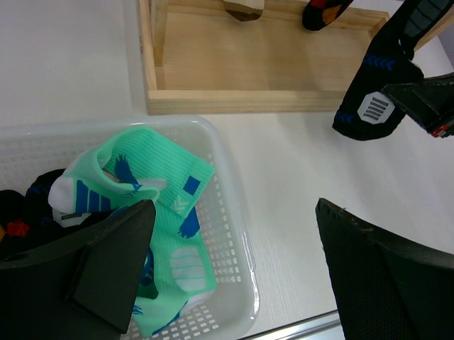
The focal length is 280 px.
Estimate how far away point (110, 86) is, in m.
0.450
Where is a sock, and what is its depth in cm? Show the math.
Position in the image: (367, 116)
Opposite edges: (367, 52), (421, 79)
Size in pixels = sqrt((421 - 367)^2 + (79 - 52)^2) = 60 px
Physical size: about 7.9 cm
Distance = focal length * physical size / size in pixels = 280 * 7.9 / 60 = 36.9 cm
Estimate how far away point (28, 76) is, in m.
0.417
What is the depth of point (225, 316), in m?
0.311
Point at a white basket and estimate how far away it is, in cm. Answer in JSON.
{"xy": [35, 150], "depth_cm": 31.5}
